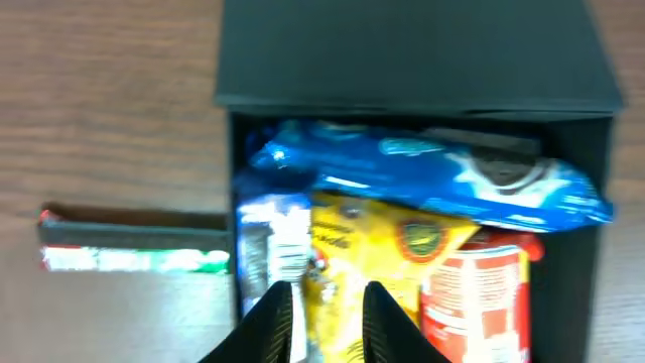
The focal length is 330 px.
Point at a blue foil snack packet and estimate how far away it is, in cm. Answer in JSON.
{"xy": [520, 192], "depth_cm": 16.2}
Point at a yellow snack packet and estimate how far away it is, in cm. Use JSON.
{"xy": [384, 242], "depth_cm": 15.6}
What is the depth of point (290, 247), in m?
0.15
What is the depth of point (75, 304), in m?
0.23
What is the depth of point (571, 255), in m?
0.19
